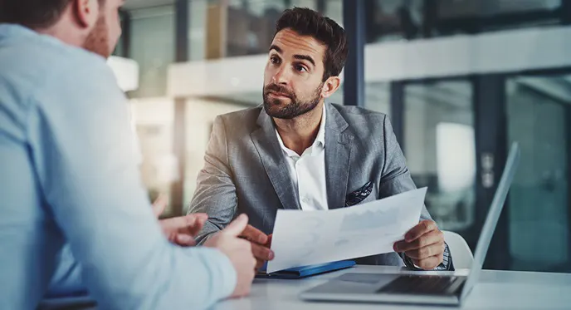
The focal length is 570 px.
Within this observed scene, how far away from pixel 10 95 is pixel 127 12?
22.8 feet

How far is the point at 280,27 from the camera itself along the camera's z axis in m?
2.38

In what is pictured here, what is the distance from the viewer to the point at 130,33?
7.35 m

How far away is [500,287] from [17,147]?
0.96 metres

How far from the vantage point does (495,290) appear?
115cm

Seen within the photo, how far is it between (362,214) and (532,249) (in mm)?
3919

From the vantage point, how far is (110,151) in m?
0.82

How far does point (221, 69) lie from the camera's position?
688cm

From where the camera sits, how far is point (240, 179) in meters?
2.06

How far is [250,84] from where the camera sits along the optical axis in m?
6.58

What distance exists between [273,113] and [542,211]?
129 inches

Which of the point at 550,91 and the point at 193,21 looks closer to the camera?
the point at 550,91

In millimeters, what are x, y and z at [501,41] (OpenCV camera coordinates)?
(1844, -963, 4875)

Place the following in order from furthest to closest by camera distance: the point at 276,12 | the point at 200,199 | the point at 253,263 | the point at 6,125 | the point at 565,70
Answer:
the point at 276,12 > the point at 565,70 > the point at 200,199 > the point at 253,263 > the point at 6,125

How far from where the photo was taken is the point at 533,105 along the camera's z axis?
4.64m

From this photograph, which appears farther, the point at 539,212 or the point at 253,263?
the point at 539,212

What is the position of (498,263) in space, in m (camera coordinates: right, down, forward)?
(1.73, 0.88, 4.64)

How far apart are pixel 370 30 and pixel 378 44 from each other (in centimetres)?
17

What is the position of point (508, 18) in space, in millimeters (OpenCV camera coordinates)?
(1893, -1156, 4855)

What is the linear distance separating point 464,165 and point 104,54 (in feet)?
14.1

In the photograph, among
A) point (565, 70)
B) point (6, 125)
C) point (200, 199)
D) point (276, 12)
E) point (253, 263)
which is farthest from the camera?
point (276, 12)

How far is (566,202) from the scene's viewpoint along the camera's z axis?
177 inches

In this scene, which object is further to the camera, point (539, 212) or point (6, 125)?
point (539, 212)
